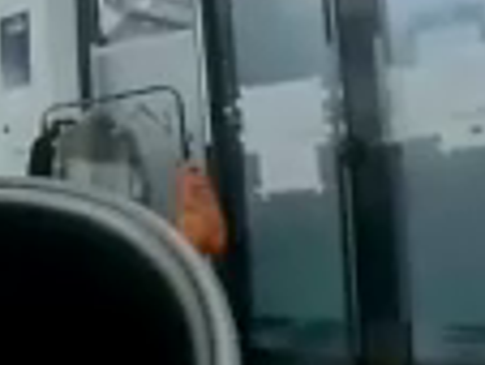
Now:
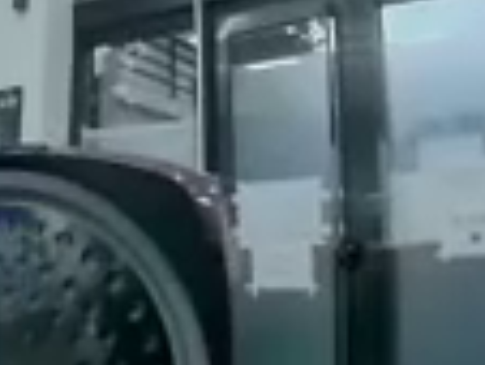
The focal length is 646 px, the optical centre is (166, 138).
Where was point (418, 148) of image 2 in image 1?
[415, 41]
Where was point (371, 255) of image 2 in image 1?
[373, 152]
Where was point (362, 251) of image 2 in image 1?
[364, 148]
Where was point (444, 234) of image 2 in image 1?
[445, 127]
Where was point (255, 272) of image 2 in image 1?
[264, 175]
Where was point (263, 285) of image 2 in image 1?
[273, 188]
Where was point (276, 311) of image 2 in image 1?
[287, 212]
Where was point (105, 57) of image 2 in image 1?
out of view
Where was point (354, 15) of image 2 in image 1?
out of view
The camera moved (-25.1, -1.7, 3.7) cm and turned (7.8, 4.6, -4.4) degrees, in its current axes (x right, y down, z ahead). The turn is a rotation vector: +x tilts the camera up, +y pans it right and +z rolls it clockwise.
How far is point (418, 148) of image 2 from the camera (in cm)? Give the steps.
Same point in image 1: (415, 41)
Lens distortion: too large to triangulate
Depth by eye ≈ 285.0 cm
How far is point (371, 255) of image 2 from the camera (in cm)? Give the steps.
Same point in image 1: (373, 152)
Lens distortion: too large to triangulate
Depth by eye ≈ 289.1 cm
